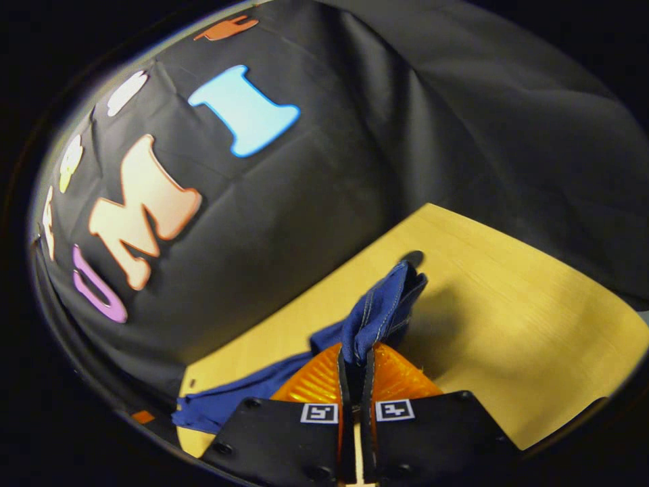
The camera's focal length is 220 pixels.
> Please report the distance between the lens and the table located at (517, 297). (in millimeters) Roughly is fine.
178 millimetres.
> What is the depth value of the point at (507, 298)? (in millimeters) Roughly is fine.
189 millimetres.
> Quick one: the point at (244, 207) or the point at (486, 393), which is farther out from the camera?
The point at (244, 207).
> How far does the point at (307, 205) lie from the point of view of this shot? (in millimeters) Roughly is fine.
538 millimetres.
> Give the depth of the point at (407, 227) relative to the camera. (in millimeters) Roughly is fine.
495 millimetres.
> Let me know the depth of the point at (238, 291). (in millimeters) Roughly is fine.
565 millimetres.
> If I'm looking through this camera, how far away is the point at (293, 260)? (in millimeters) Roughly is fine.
566 millimetres.
